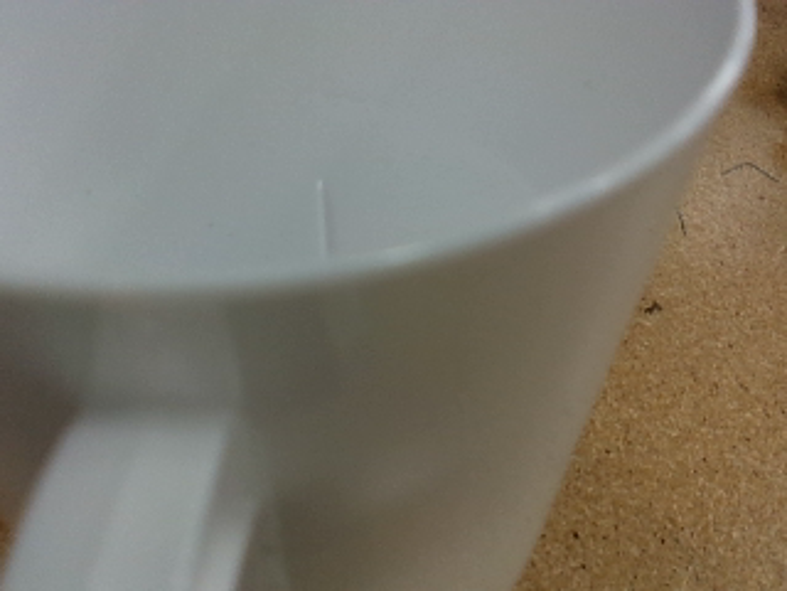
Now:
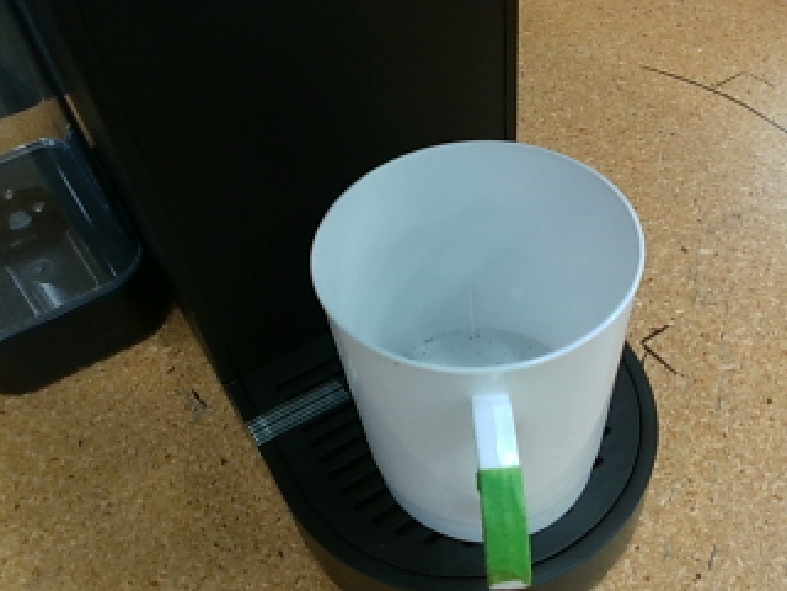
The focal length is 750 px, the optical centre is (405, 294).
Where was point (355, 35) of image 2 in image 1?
out of view
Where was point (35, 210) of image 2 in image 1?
out of view
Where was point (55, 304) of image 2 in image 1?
out of view
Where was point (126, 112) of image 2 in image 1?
out of view
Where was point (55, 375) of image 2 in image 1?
out of view
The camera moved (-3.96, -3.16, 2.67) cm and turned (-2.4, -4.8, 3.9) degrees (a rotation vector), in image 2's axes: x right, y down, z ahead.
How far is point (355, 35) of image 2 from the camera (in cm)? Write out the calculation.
Match in image 1: out of view, so can't triangulate
Depth by eye ≈ 19.4 cm
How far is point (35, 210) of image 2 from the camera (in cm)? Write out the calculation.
Match in image 1: out of view, so can't triangulate
Depth by eye ≈ 28.3 cm
